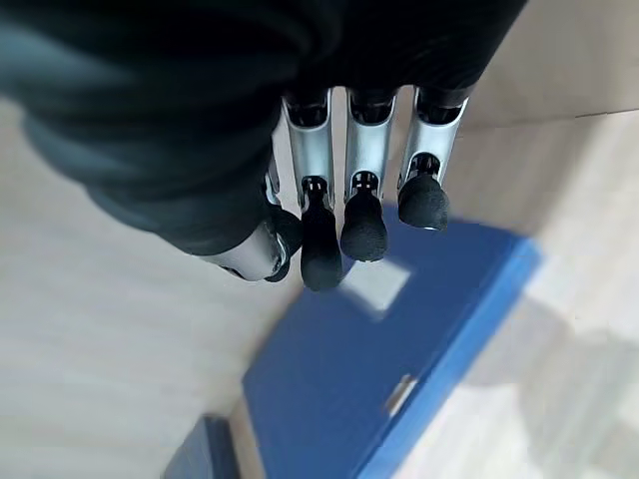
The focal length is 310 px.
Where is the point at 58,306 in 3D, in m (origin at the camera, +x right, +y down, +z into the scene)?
(-0.274, 0.059, 0.349)

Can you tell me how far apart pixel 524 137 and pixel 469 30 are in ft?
1.129

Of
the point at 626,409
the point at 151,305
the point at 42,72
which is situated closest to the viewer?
the point at 42,72

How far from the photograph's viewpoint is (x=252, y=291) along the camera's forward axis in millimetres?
431

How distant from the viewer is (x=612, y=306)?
22.2cm

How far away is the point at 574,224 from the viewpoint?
0.866 feet

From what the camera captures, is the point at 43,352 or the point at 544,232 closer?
the point at 544,232

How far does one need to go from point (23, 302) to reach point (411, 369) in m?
0.401

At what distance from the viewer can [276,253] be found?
0.360 feet

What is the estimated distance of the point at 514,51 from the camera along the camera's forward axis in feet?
0.868

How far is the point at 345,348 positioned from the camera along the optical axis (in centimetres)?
33.2

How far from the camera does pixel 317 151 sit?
0.120m

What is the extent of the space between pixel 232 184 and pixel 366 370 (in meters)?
0.281

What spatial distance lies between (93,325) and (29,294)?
0.070 metres

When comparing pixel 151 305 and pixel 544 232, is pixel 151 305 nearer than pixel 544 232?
No

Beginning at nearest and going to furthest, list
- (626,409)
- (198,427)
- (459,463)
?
1. (626,409)
2. (459,463)
3. (198,427)

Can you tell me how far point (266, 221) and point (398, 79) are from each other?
0.165 feet

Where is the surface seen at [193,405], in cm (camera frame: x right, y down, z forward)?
(-15.8, 21.4, 44.4)

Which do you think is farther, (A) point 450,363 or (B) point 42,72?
(A) point 450,363

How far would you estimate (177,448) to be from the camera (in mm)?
451

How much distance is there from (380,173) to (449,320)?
0.185 m

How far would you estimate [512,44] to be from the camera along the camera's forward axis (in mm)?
261

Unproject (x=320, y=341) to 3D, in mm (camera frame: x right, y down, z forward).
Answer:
(19, 102, 366)
